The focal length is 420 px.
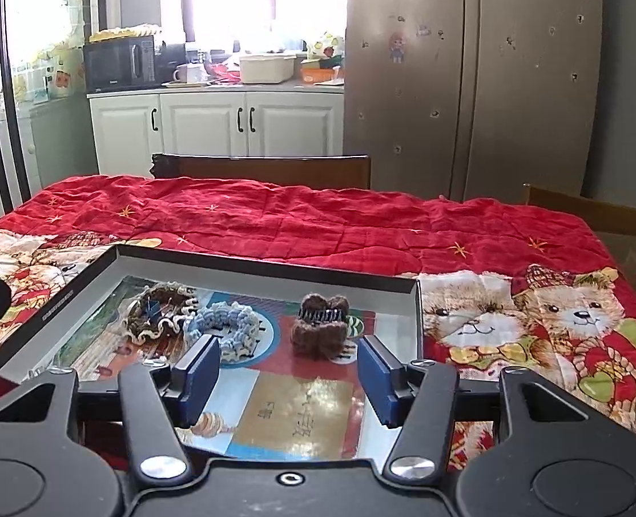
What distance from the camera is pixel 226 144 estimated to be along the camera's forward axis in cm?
189.0

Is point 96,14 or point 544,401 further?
point 96,14

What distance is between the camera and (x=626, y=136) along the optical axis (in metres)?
1.099

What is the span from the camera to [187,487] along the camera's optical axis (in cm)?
5.2

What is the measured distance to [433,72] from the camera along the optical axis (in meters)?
1.273

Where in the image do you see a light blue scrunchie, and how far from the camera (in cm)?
(228, 324), 36.8 cm

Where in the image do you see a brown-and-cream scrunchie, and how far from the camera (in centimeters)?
(160, 312), 35.7 centimeters

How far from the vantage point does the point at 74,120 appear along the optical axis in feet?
6.431

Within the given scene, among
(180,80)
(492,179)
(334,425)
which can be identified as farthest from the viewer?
(180,80)

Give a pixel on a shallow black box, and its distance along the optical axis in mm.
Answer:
[270, 269], 405 mm

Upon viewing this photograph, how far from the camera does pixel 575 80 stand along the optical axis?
1177mm

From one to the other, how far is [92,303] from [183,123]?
1695mm

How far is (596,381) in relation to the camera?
306 mm

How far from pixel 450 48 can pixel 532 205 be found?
80.0 centimetres

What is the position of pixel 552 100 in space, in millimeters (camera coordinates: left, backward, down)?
(-813, -1227, -527)

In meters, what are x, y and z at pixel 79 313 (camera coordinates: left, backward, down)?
(0.227, -0.360, 0.055)

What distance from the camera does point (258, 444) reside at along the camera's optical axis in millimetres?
263

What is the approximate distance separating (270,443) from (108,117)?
2138 mm

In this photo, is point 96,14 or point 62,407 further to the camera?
point 96,14

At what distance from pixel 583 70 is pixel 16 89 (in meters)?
2.381

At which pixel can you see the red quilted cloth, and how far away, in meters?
(321,218), 0.576 meters
